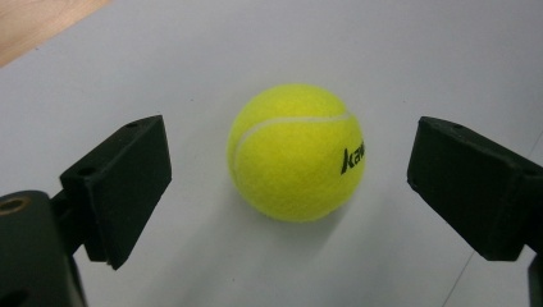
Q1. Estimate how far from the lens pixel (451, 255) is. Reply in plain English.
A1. Looks like 15.7 centimeters.

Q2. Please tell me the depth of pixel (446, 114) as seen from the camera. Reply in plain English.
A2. Pixel (446, 114) sits about 19.1 centimeters away.

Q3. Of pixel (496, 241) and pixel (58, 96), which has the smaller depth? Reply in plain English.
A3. Closer: pixel (496, 241)

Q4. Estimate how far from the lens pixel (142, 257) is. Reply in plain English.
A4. It's roughly 14.7 centimeters from the lens.

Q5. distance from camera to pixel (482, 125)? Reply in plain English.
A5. Somewhere near 19.0 centimeters.

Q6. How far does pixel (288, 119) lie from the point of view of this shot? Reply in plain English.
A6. I'd estimate 11.0 centimeters.

